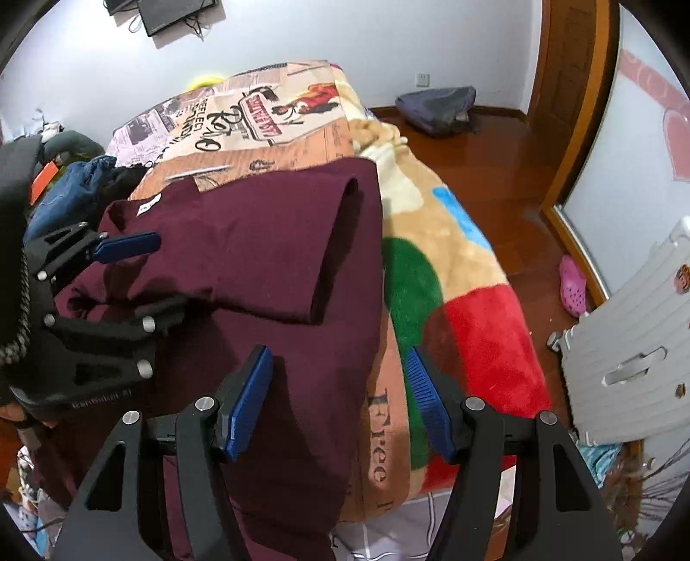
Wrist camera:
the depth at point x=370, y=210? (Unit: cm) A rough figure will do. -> 18 cm
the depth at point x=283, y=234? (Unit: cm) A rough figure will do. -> 15 cm
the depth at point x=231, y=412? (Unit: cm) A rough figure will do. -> 7 cm
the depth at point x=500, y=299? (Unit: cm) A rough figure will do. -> 18 cm
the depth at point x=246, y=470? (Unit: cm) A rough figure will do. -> 10 cm
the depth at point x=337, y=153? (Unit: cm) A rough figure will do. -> 27 cm
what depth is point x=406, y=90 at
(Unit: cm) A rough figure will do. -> 126 cm
